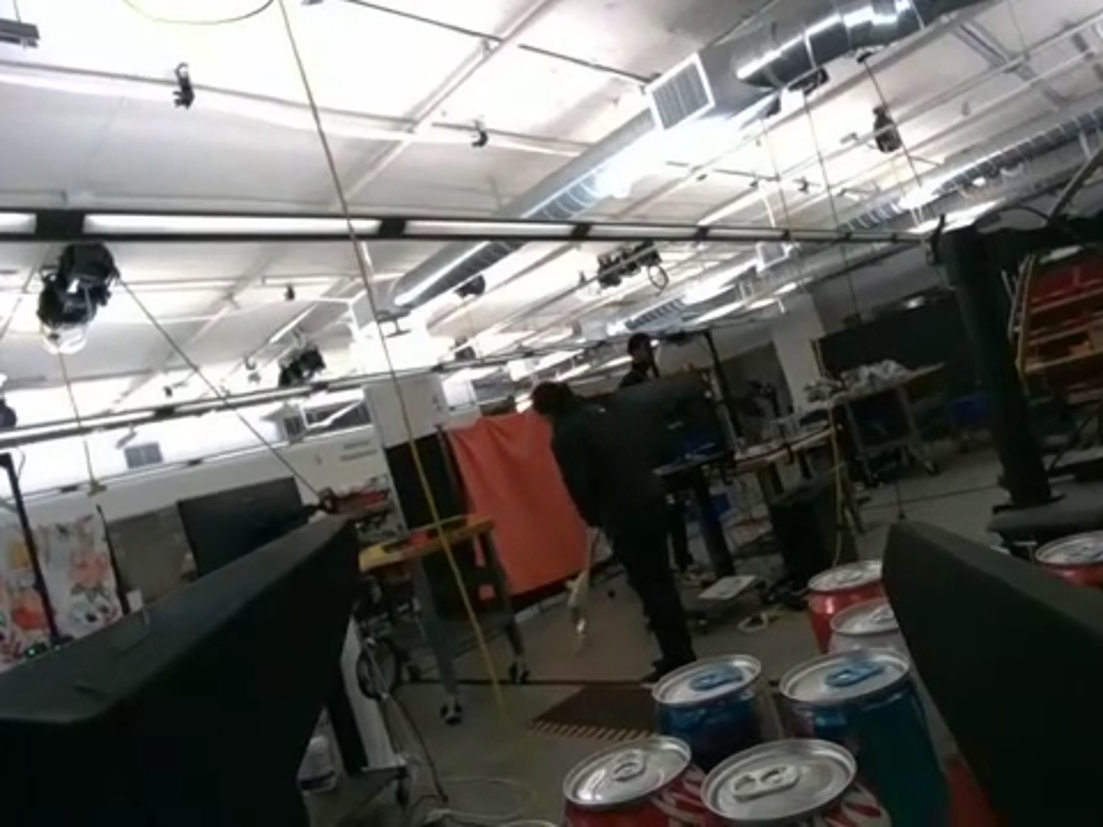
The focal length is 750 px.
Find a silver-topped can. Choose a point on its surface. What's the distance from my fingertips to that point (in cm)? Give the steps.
Where the fingertips would meet: at (624, 550), depth ≈ 11.0 cm
Silver-topped can: at (715, 708), depth ≈ 31.8 cm
Forward = object depth − fingertip depth = 31.8 − 11.0 = 20.8 cm
Right of the fingertips ≈ 5.8 cm
Down from the fingertips ≈ 10.4 cm
Total distance = √(forward² + right² + down²) = √(20.8² + 5.8² + 10.4²) = 24.0 cm
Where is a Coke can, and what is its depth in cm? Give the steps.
Position in the image: (782, 784)
Edge pixels: (706, 783), (855, 783)
Apparent span = 855 − 706 = 149 px
Physical span ≈ 5.2 cm
Distance from the camera = focal length × physical span ÷ apparent span = 750 × 5.2 ÷ 149 = 26.2 cm
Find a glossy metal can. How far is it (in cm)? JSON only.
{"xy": [849, 692], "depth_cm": 28.4}
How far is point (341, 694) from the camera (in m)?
3.301
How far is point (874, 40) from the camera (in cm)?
337.4
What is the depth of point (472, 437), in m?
5.311
